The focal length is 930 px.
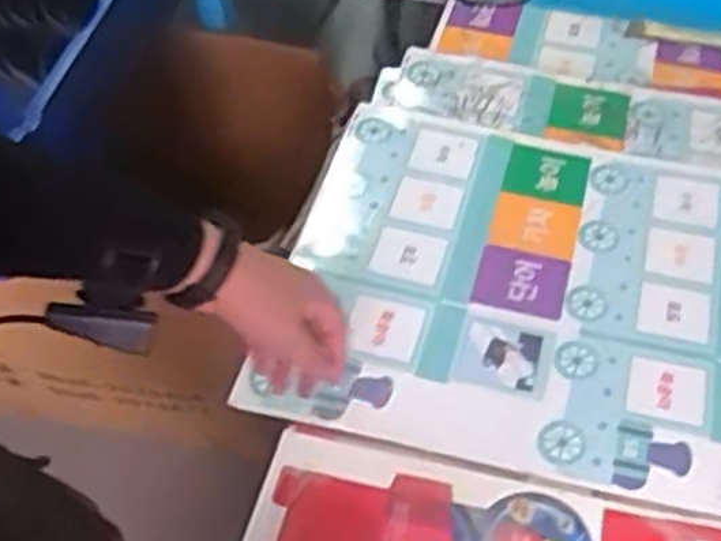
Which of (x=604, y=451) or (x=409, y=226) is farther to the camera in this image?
(x=409, y=226)

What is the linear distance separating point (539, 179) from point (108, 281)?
0.524 metres

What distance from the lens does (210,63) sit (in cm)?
145.8

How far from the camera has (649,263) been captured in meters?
0.916

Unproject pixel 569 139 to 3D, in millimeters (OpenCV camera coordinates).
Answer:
(234, -147, 1016)

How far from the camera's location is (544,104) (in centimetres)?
105.8

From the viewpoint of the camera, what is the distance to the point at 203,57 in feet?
4.784

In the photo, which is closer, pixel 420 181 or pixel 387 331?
pixel 387 331

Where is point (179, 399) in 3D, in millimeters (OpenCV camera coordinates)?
(-278, 199, 1492)

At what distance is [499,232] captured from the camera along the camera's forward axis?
94.0 centimetres

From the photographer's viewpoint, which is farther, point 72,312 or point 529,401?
point 529,401

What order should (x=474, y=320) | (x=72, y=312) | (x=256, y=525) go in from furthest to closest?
(x=474, y=320) → (x=256, y=525) → (x=72, y=312)

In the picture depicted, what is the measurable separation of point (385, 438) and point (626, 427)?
20.9 cm

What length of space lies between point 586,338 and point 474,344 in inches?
4.16

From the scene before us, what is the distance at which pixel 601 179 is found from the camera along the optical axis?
3.224ft

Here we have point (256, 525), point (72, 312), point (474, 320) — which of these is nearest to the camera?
point (72, 312)

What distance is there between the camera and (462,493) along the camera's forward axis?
2.548 ft

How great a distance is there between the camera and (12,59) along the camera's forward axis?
119.8 cm

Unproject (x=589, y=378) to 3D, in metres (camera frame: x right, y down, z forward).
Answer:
(0.208, 0.097, 0.830)

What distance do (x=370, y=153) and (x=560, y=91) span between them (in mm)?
244

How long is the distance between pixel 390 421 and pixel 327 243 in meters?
0.222

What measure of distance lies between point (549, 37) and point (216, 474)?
0.798 m

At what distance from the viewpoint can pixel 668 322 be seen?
866 mm
